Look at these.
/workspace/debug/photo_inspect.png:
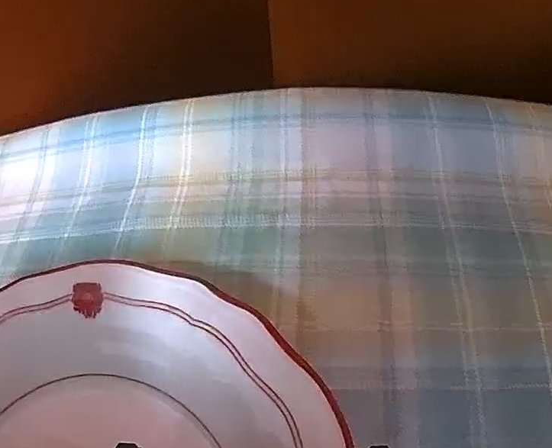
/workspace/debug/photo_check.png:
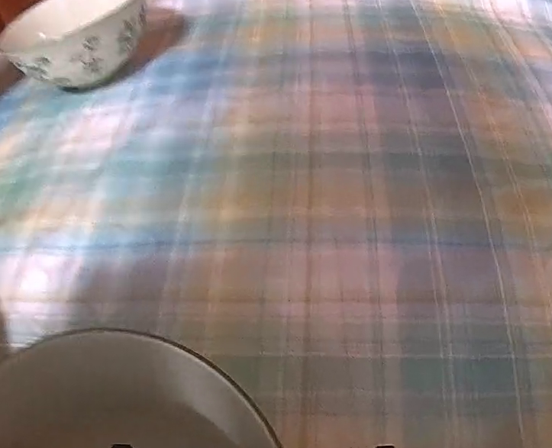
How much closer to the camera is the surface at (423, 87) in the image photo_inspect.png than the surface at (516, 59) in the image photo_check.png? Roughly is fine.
10 cm
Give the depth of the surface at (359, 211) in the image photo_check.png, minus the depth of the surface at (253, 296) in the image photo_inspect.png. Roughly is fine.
7 cm
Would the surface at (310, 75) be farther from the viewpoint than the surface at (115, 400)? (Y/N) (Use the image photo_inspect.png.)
Y
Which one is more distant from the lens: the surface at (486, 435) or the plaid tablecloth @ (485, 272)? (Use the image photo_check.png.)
the plaid tablecloth @ (485, 272)
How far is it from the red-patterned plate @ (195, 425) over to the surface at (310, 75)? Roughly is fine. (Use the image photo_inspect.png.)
18 cm
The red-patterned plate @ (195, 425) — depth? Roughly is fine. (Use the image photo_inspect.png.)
13 cm
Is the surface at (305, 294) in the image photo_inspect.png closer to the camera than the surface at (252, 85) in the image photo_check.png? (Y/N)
Y
